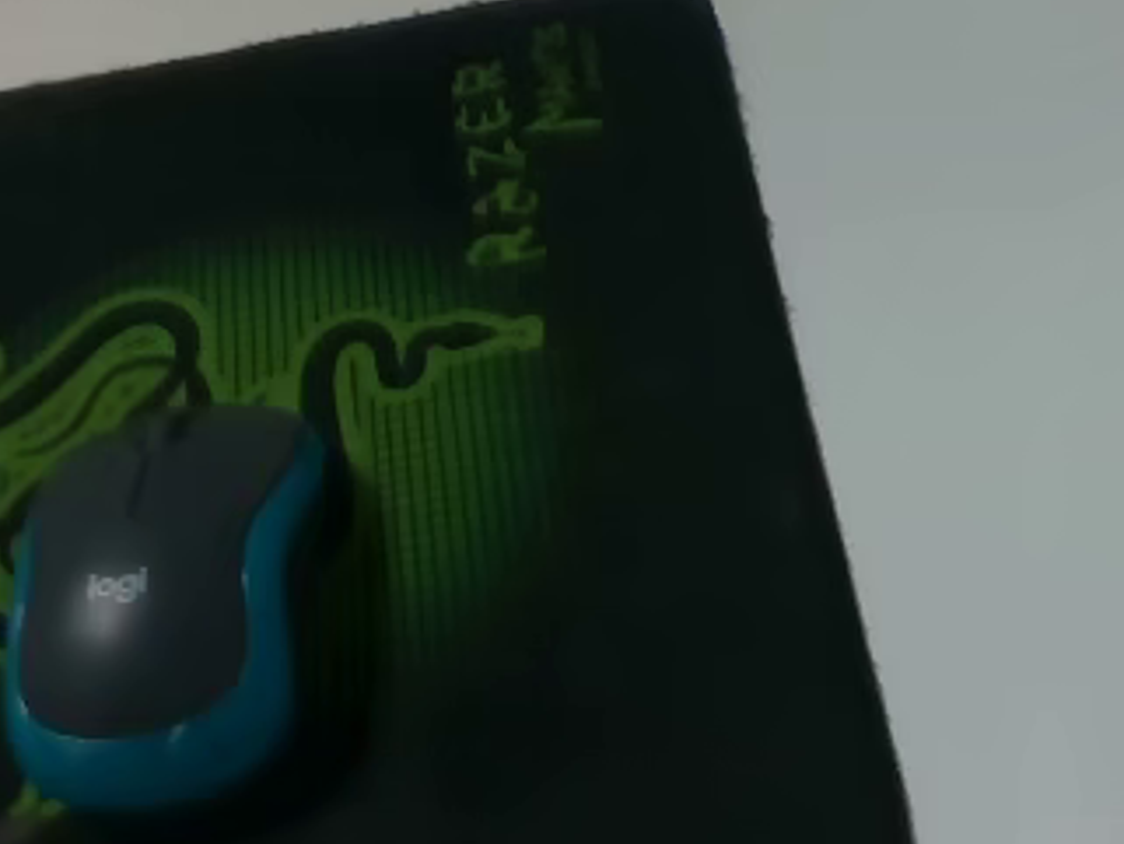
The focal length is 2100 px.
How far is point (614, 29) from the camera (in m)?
0.533
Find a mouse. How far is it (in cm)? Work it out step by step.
Location: (169, 530)
Endpoints: (14, 590), (296, 623)
Span in pixels = sqrt((296 - 14)^2 + (623 - 590)^2) = 284 px
Physical span ≈ 5.3 cm
Depth = focal length * physical span / span in pixels = 2100 * 5.3 / 284 = 39.2 cm
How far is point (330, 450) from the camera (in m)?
0.441
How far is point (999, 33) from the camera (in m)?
0.521
